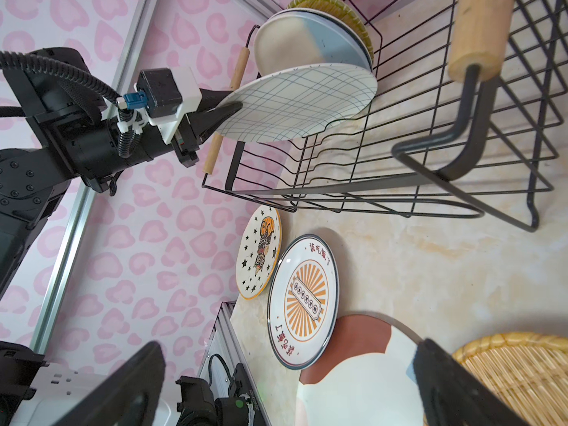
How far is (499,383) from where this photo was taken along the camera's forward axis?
0.646 ft

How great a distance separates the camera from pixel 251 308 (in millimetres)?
606

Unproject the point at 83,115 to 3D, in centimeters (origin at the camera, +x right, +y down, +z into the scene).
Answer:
(-21.6, -9.9, 27.8)

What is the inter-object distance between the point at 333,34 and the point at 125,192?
21.49 inches

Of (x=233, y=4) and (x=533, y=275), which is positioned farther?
(x=233, y=4)

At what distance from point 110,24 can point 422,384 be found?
732 mm

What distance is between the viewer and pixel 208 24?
1.970ft

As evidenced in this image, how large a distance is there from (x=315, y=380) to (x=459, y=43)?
394 millimetres

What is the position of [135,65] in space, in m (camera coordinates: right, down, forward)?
(-0.307, -0.287, 0.533)

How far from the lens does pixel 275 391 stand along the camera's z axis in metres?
0.45

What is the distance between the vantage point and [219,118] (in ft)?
1.07

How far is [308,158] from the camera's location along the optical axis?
1.868 feet

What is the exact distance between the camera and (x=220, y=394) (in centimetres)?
60.5

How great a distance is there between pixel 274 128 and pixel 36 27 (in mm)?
498

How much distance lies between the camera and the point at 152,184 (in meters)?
0.63

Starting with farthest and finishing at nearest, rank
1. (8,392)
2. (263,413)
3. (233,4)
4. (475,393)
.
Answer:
(233,4)
(263,413)
(8,392)
(475,393)

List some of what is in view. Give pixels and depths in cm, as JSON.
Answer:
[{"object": "yellow-green weave plate", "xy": [322, 0], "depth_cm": 36.1}]

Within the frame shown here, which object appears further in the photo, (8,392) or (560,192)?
(8,392)
